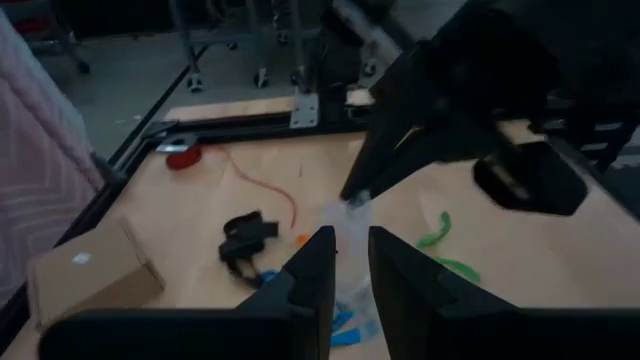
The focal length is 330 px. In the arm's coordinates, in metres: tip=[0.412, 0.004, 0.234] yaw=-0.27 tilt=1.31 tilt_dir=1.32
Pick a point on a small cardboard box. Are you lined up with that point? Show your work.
Small cardboard box: at (94, 274)
Going straight down, the gripper lands: below the picture
Gap right in the picture ≈ -0.265 m
Gap up in the picture ≈ 0.140 m
Picture right, in the arm's axes = (cos(yaw), sin(yaw)) = (cos(-0.27), sin(-0.27)) = (0.964, -0.267)
Picture up, in the arm's axes = (-sin(yaw), cos(yaw)) = (0.267, 0.964)
Move = gap right · picture right + gap up · picture up = -0.265 · (0.964, -0.267) + 0.140 · (0.267, 0.964) = (-0.218, 0.206) m
Goal = tip + move = (0.412, 0.004) + (-0.218, 0.206) = (0.194, 0.210) m
Length of the move = √((-0.218)² + 0.206²) = 0.300 m
Lined up (within 0.02 m)? 0.300 ≥ 0.02, so no
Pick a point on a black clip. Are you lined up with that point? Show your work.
Black clip: at (247, 230)
Going straight down, the gripper lands: below the picture
Gap right in the picture ≈ -0.119 m
Gap up in the picture ≈ 0.218 m
Picture right, in the arm's axes = (cos(yaw), sin(yaw)) = (cos(-0.27), sin(-0.27)) = (0.964, -0.267)
Picture up, in the arm's axes = (-sin(yaw), cos(yaw)) = (0.267, 0.964)
Move = gap right · picture right + gap up · picture up = -0.119 · (0.964, -0.267) + 0.218 · (0.267, 0.964) = (-0.057, 0.242) m
Goal = tip + move = (0.412, 0.004) + (-0.057, 0.242) = (0.355, 0.246) m
Length of the move = √((-0.057)² + 0.242²) = 0.249 m
Lined up (within 0.02 m)? 0.249 ≥ 0.02, so no
